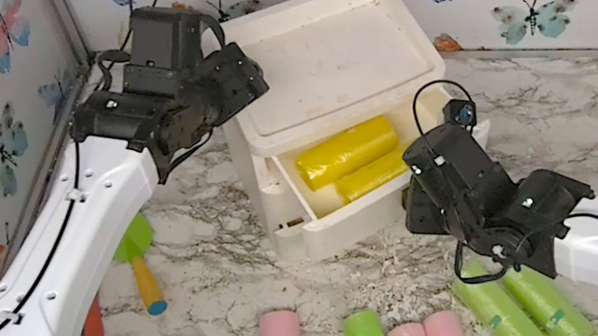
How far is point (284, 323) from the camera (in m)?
0.882
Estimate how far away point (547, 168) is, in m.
1.080
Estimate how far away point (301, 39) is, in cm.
93.2
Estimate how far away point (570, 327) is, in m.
0.876
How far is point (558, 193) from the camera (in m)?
0.582
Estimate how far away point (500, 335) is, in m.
0.877
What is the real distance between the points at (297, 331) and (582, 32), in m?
0.740
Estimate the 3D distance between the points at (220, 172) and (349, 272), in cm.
27.1
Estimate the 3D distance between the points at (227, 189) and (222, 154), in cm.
6.9
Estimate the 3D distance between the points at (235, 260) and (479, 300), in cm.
34.9
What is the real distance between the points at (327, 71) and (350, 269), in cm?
28.8
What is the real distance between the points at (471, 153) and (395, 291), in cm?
39.4
